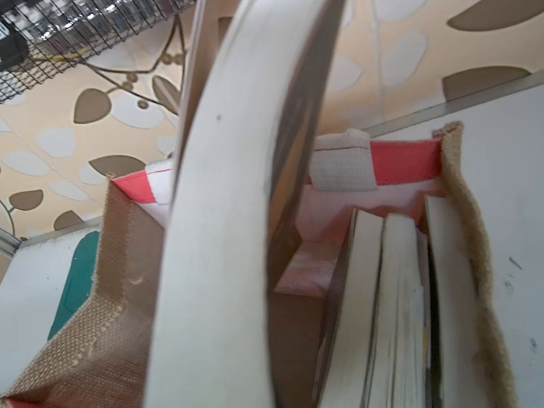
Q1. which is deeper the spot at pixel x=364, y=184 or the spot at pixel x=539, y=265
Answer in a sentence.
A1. Checking the spot at pixel x=364, y=184 against the spot at pixel x=539, y=265, the farther from the camera turns out to be the spot at pixel x=539, y=265.

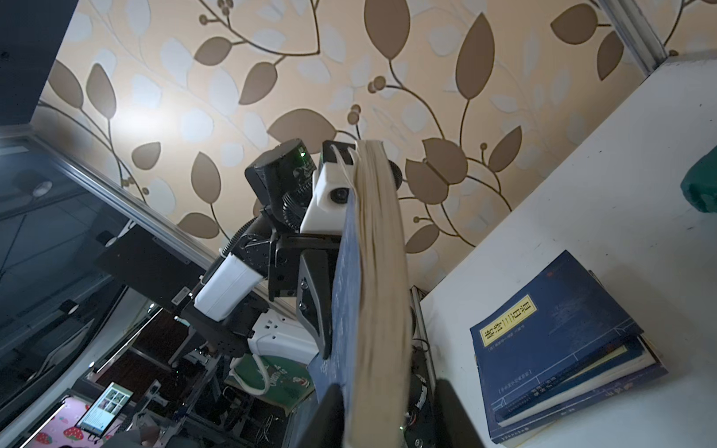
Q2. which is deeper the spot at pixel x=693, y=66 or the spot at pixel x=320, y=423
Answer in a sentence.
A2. Checking the spot at pixel x=693, y=66 against the spot at pixel x=320, y=423, the farther from the camera turns out to be the spot at pixel x=693, y=66.

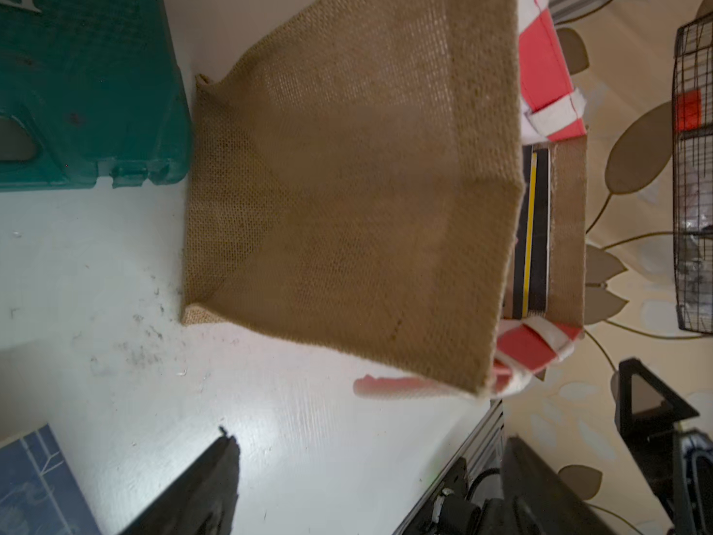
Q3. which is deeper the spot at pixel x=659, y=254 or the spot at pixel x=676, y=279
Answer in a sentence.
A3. Checking the spot at pixel x=659, y=254 against the spot at pixel x=676, y=279, the farther from the camera turns out to be the spot at pixel x=659, y=254.

